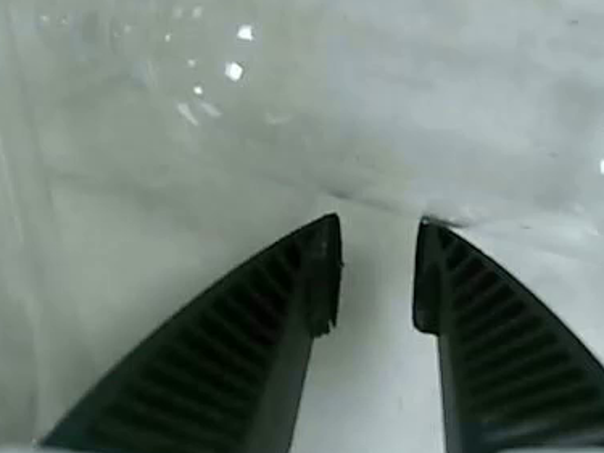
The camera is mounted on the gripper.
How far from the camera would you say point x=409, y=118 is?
The camera is 156 mm from point x=409, y=118.
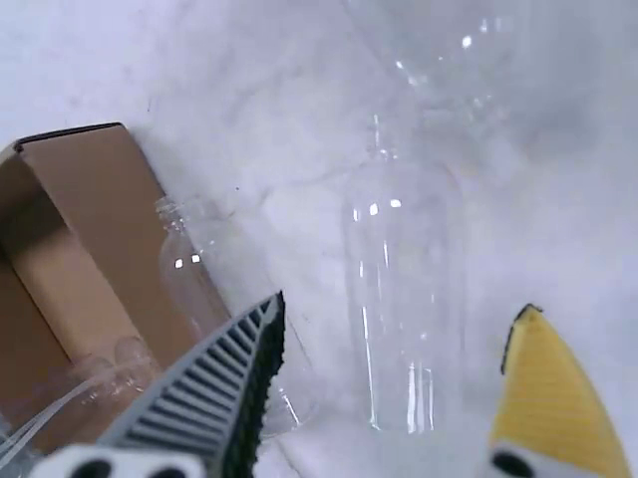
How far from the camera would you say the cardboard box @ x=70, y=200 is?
The camera is 184 mm from the cardboard box @ x=70, y=200.
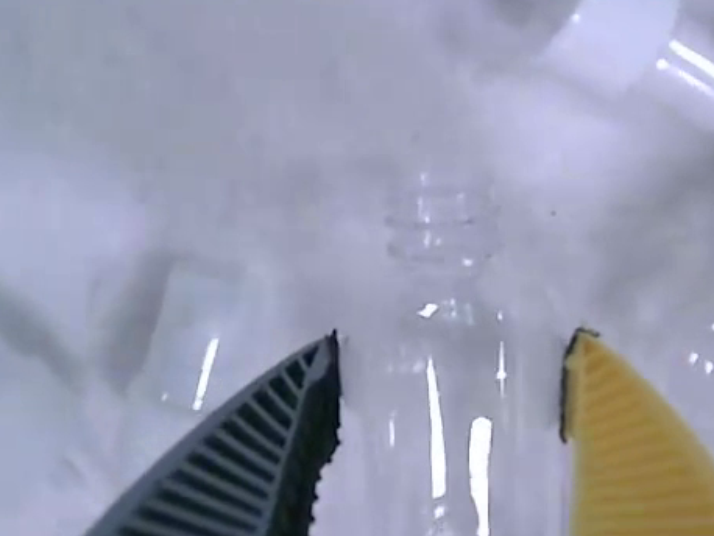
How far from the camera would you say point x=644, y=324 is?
The camera is 149 mm from point x=644, y=324.
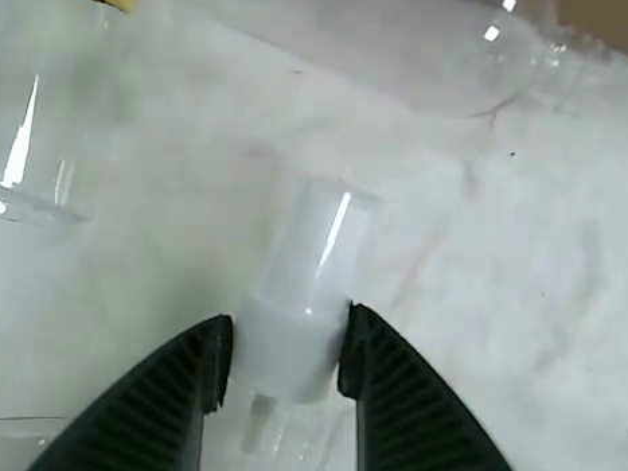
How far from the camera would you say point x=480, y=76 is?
The camera is 178 mm from point x=480, y=76.
